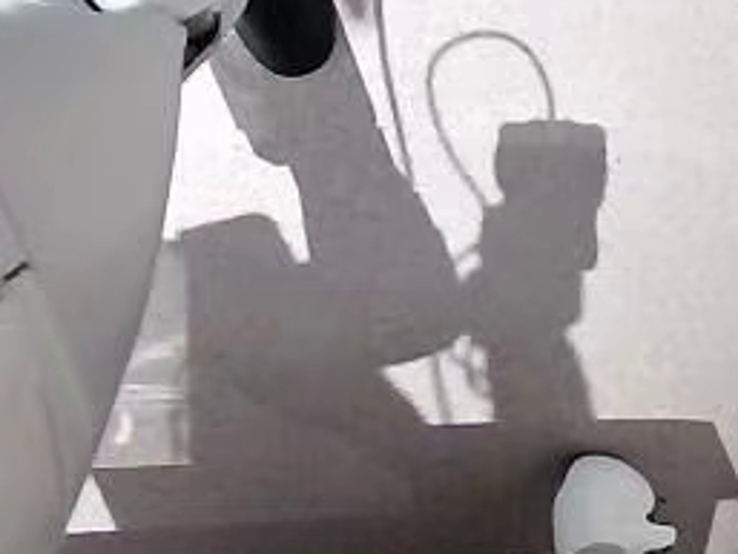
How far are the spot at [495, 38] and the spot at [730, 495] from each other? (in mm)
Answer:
~474 mm
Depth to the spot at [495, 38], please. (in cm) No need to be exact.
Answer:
I'd estimate 65 cm.
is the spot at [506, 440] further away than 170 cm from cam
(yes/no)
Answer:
no
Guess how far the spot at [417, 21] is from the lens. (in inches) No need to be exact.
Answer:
That's 26 in.
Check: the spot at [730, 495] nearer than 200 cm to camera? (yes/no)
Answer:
yes
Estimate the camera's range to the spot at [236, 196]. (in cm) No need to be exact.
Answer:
The spot at [236, 196] sits about 71 cm away.
